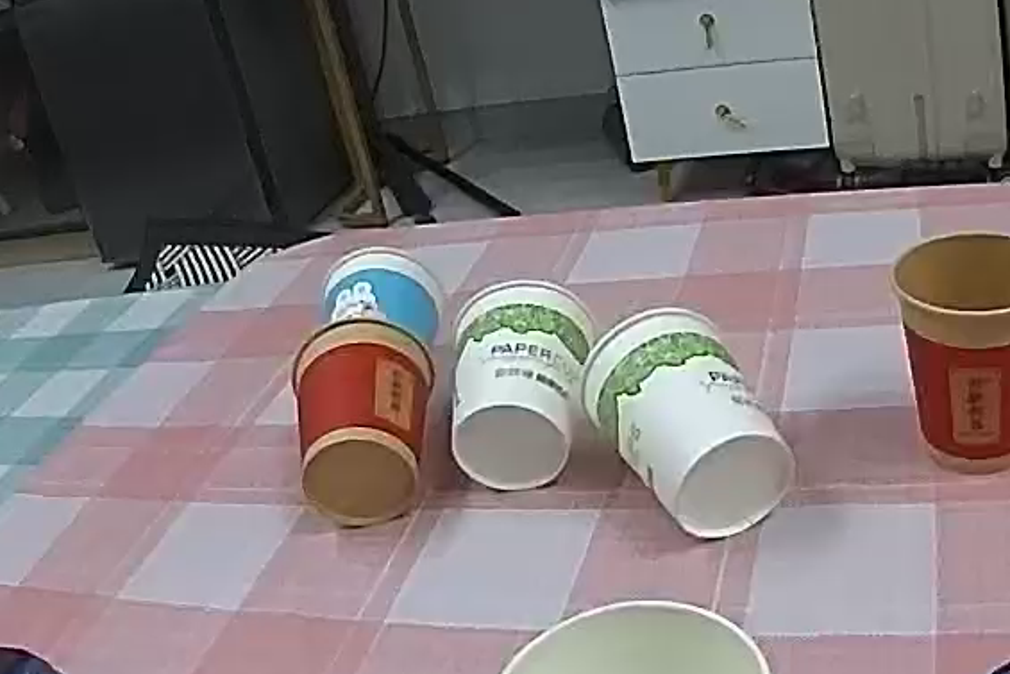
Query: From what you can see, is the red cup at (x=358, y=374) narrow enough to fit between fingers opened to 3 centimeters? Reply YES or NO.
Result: NO.
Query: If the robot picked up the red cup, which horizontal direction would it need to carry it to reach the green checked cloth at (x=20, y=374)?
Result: Left.
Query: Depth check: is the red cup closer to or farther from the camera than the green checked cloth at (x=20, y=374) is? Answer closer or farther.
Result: Closer.
